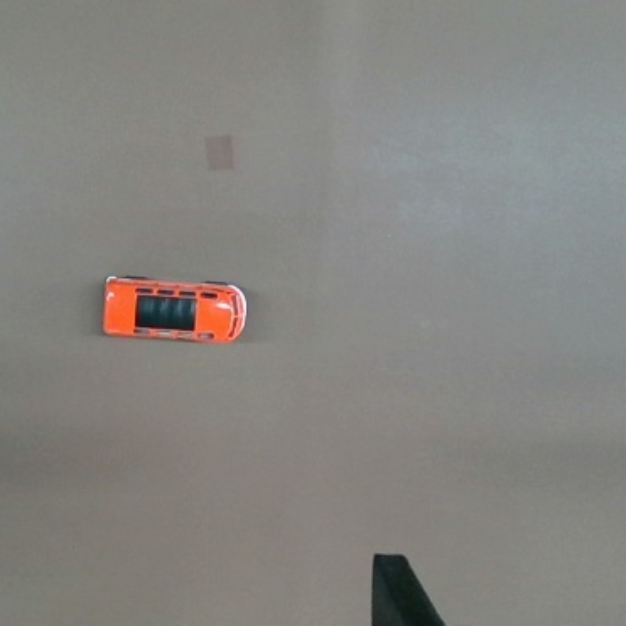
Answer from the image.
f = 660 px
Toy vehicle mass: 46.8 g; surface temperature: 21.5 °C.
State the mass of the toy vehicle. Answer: The toy vehicle's mass is 46.8 g.
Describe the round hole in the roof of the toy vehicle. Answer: The toy vehicle's roof has a dark rectangular panel, not a round hole.
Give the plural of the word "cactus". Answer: Cacti or cactuses
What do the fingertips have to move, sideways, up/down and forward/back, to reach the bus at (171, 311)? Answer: 35 mm left, 38 mm up, 388 mm forward
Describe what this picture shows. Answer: An orange toy van or bus with a dark roof panel lies on a plain grey-brown surface, with a small brownish square mark above it and a dark gripper finger at the bottom edge.
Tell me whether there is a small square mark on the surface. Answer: Yes, there is one.
